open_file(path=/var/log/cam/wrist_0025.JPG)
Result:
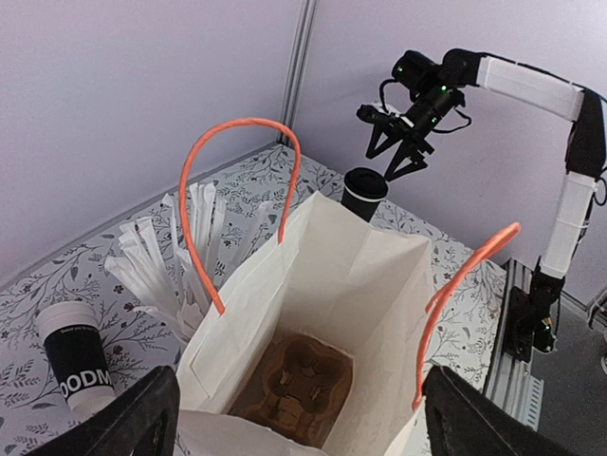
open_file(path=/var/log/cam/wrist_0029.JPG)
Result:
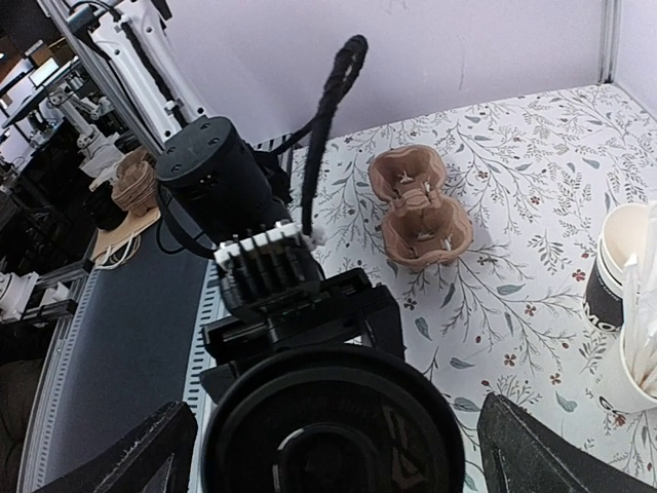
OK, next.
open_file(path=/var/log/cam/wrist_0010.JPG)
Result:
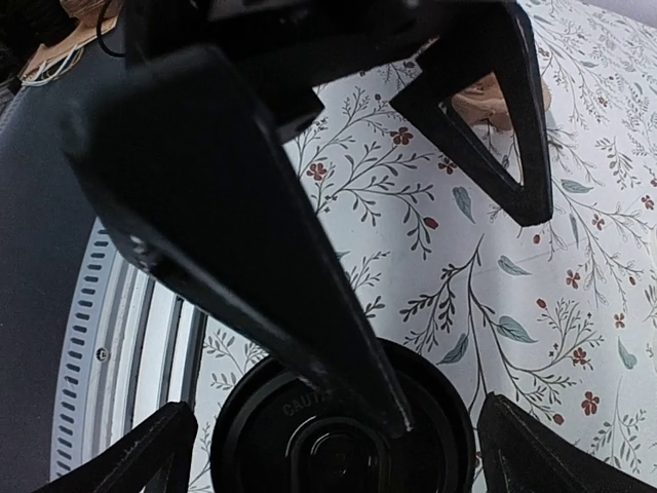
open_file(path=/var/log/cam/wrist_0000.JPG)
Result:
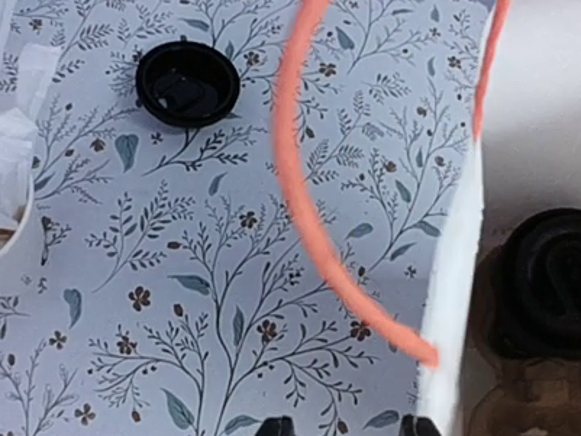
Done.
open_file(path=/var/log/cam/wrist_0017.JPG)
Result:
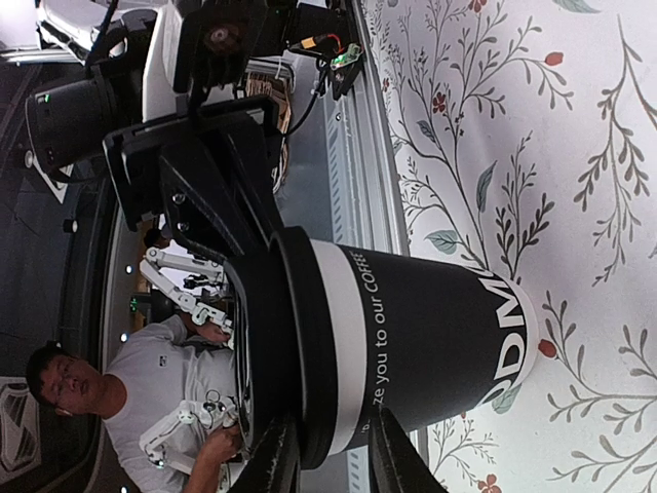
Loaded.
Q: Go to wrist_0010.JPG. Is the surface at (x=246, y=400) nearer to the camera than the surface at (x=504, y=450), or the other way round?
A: surface at (x=504, y=450)
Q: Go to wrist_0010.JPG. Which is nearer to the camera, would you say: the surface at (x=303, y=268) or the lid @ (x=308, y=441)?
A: surface at (x=303, y=268)
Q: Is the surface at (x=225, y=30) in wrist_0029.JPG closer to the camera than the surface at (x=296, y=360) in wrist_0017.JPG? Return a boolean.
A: false
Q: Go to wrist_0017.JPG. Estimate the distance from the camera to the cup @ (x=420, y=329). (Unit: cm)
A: 10.3
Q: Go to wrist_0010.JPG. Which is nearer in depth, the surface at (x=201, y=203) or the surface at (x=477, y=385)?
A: surface at (x=201, y=203)
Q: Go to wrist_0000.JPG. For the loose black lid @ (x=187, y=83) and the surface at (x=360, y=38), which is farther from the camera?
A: surface at (x=360, y=38)
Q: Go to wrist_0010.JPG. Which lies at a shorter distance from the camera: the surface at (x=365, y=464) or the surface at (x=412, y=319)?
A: surface at (x=365, y=464)
